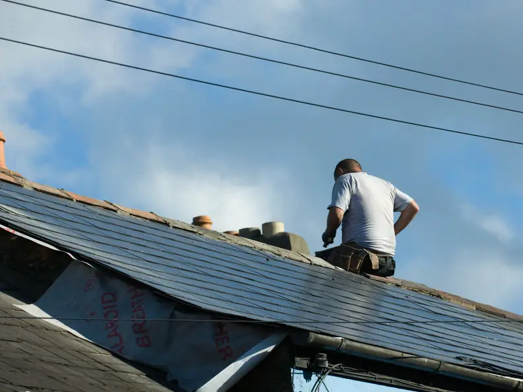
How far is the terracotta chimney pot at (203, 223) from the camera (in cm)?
2976.7
